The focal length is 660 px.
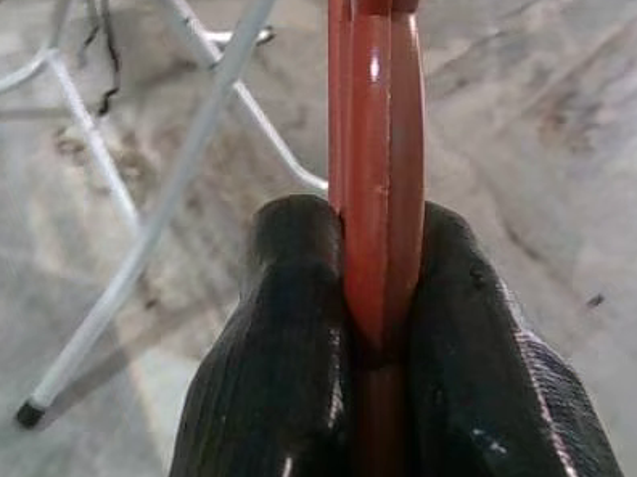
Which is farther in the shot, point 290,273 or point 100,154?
point 100,154

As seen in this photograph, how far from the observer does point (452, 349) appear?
63 mm

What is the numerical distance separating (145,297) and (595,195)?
28.54 inches

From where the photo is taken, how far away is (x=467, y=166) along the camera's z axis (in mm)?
1065

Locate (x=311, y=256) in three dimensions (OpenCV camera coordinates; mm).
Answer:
(-1, 2, 73)

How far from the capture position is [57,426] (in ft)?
2.53

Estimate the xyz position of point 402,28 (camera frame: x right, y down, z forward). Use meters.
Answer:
(0.009, -0.023, 0.070)

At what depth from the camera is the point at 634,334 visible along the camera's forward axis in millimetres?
915

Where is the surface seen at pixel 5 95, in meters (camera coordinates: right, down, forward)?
(-0.517, -0.236, 1.061)

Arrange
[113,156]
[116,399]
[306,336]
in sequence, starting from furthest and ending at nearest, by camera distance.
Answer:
[113,156] → [116,399] → [306,336]

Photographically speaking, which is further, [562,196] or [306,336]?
[562,196]

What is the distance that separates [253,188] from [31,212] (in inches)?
12.68

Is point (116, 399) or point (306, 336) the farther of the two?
point (116, 399)

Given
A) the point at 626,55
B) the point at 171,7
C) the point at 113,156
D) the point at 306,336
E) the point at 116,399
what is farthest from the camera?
the point at 626,55

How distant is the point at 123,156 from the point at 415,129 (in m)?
1.01

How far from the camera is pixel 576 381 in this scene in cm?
6.3

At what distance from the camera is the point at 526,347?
0.205 ft

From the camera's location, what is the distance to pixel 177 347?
84.0 cm

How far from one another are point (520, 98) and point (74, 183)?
0.78 meters

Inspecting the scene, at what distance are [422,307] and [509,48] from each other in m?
1.30

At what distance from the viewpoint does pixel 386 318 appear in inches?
2.74

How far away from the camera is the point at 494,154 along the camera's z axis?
108.6 cm

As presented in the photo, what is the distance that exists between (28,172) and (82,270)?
20.2cm
